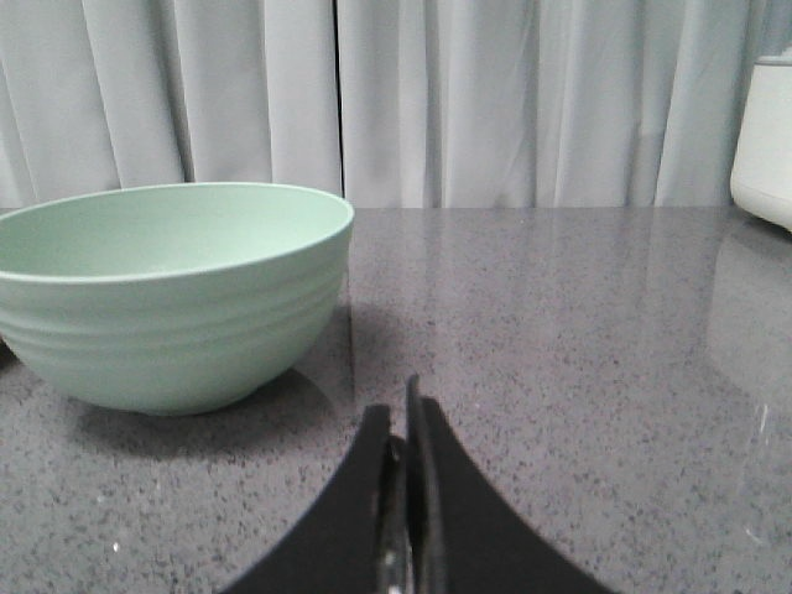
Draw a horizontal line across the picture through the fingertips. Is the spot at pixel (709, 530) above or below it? below
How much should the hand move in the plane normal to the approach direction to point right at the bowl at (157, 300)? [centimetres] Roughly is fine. left by 10 centimetres, then down by 2 centimetres
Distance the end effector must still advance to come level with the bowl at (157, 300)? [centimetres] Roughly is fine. 13 centimetres
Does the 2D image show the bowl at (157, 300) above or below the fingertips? above
